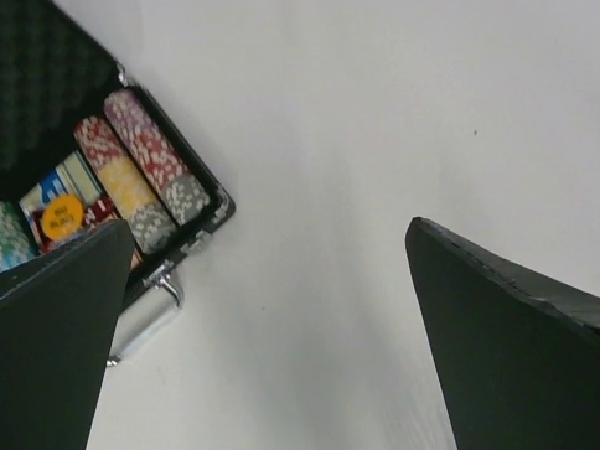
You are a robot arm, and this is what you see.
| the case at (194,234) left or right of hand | left |
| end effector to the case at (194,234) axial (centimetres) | 16.1 |
